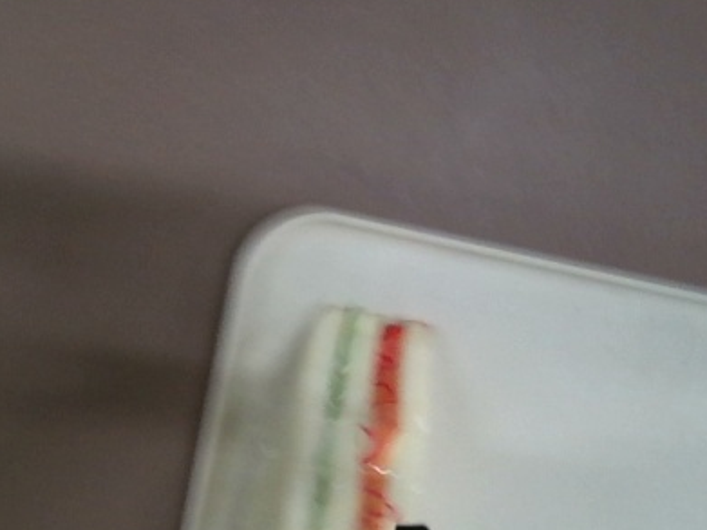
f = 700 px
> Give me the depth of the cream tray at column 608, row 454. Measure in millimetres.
Its depth is about 335mm.
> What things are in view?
A striped sandwich-like item, a tray and a brownish-grey surface.
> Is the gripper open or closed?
Can't tell; the gripper isn't clearly visible.
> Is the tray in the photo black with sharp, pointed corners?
No, the tray is off-white and its visible corner is rounded.
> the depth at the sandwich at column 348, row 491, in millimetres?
272mm or so.
